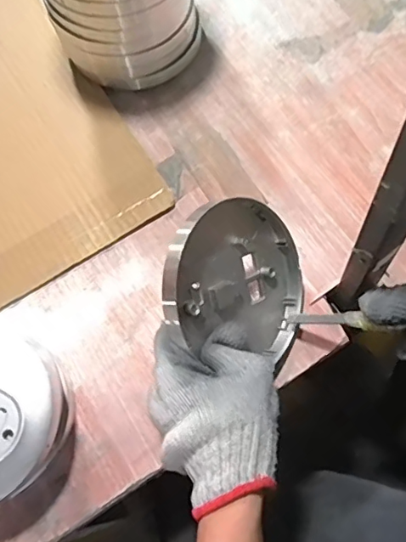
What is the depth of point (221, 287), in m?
0.400
